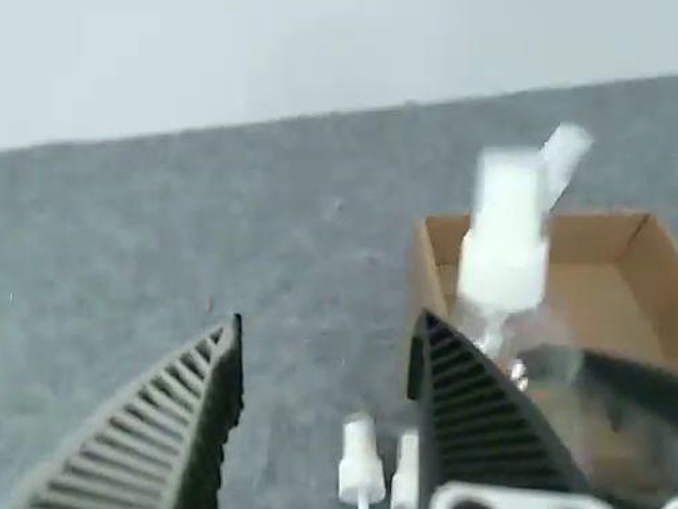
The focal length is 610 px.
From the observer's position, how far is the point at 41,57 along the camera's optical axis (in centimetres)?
43.6

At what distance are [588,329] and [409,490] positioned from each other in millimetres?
167

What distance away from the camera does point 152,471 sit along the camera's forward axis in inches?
3.30

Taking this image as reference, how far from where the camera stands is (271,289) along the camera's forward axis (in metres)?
0.41

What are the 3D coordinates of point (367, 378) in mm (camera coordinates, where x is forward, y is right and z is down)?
(364, 17, 73)

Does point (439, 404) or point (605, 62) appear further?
point (605, 62)

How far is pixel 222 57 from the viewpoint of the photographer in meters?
0.47

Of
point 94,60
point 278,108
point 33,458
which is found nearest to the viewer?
point 33,458

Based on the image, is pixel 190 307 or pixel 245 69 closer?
pixel 190 307

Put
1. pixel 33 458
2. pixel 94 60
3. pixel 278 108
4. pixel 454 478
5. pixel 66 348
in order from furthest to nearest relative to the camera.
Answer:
pixel 278 108 → pixel 94 60 → pixel 66 348 → pixel 33 458 → pixel 454 478

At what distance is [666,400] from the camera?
18.8 cm

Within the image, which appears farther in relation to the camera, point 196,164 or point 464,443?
point 196,164

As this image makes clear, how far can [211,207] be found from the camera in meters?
0.45

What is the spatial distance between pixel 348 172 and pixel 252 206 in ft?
0.28

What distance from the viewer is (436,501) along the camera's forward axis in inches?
3.04

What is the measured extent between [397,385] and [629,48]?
0.41 metres

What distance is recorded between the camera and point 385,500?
12.58 inches

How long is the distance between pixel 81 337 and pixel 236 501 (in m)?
0.14

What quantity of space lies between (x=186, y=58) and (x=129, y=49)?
0.139 ft

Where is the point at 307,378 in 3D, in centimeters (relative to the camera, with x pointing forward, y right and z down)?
(36.2, -1.8, 7.3)

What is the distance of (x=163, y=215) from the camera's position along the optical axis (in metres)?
0.45

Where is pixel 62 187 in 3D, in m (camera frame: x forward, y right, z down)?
(0.458, -0.211, -0.051)

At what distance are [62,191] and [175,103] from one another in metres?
0.11
